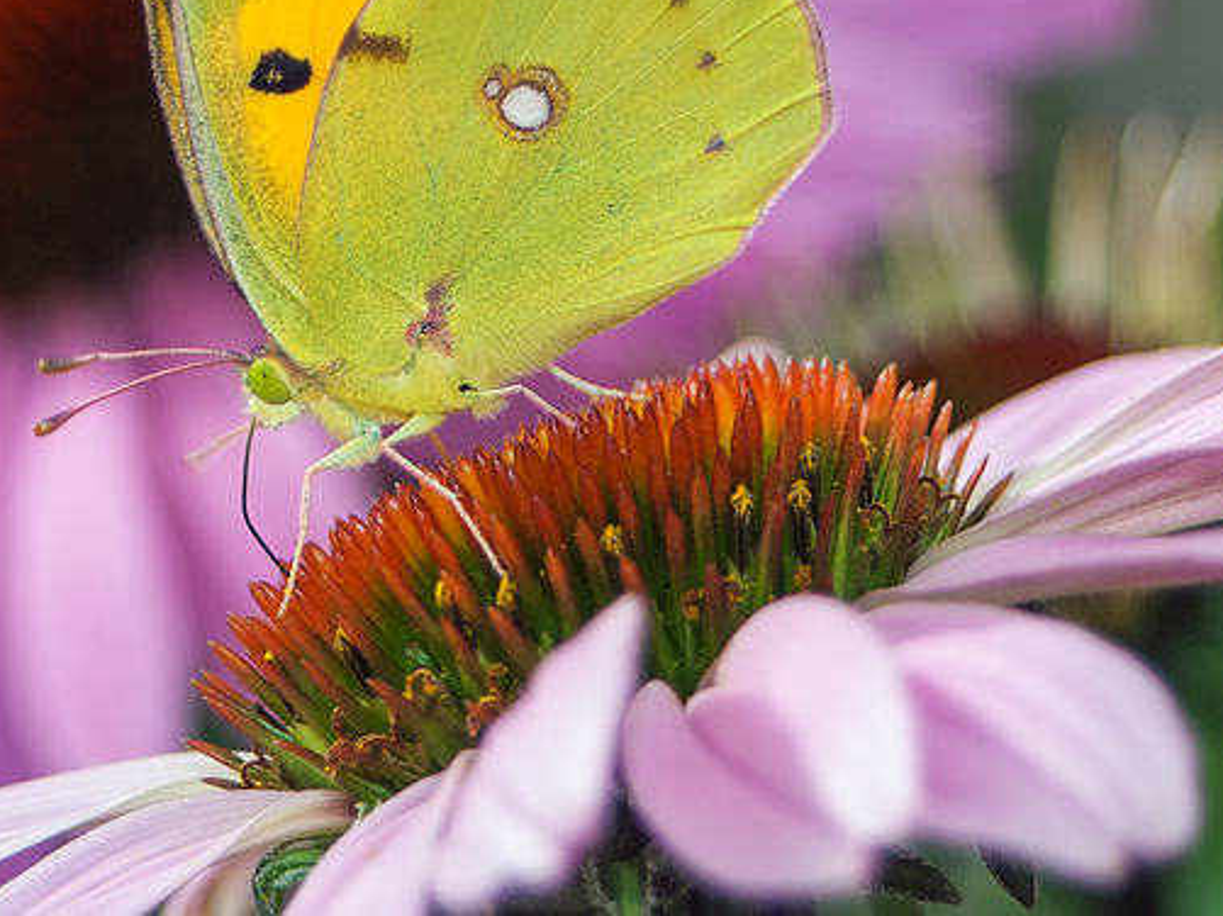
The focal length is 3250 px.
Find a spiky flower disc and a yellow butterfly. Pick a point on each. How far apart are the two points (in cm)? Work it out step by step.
Spiky flower disc: pixel (573, 549), depth ≈ 11.7 cm
Yellow butterfly: pixel (444, 59), depth ≈ 13.0 cm
Gap across the image ≈ 1.9 cm
Depth gap = 13.0 - 11.7 = 1.3 cm
Distance = sqrt(gap across the image^2 + depth gap^2) = sqrt(1.9^2 + 1.3^2) = 2.3 cm
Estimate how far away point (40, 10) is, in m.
0.171
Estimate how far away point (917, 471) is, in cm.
11.7
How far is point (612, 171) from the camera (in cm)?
13.2
